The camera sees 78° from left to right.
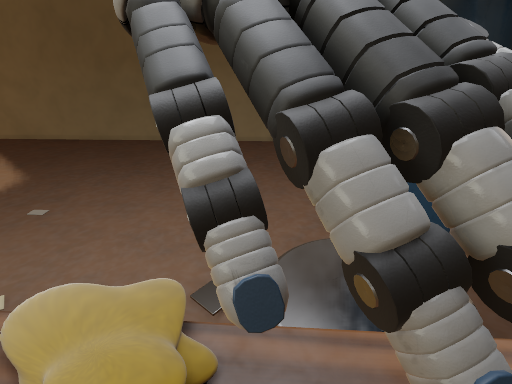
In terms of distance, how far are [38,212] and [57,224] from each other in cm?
23.4

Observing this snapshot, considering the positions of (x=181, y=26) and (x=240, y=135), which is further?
(x=240, y=135)

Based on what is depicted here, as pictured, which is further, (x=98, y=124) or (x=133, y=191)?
(x=98, y=124)

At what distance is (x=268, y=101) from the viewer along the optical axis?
0.281 feet

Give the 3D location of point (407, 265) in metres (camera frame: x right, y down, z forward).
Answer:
(0.031, 0.015, 0.065)

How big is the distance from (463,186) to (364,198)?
26 mm

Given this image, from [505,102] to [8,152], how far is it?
152.91 inches

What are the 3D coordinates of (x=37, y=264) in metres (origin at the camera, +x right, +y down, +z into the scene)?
(-0.976, 0.324, 1.404)

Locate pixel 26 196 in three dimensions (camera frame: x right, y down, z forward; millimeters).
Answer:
(-1526, 30, 2089)

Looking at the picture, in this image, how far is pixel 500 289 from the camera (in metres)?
0.07

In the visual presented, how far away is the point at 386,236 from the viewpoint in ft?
0.22

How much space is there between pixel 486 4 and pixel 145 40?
2.128 ft

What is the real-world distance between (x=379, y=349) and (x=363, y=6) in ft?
0.95

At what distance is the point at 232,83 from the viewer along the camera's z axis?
3.13 metres

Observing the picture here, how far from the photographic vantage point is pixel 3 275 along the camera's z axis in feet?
4.38

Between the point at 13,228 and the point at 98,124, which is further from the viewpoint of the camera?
the point at 98,124

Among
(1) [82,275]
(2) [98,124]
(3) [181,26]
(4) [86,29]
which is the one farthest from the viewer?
(2) [98,124]

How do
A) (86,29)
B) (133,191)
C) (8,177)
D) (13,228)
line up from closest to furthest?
(13,228) < (133,191) < (8,177) < (86,29)

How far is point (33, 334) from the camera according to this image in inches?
10.89

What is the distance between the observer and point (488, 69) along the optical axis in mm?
92

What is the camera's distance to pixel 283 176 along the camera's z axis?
2372 millimetres

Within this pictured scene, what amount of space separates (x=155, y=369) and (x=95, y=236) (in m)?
1.57

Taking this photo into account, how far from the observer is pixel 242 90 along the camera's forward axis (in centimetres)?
314.9
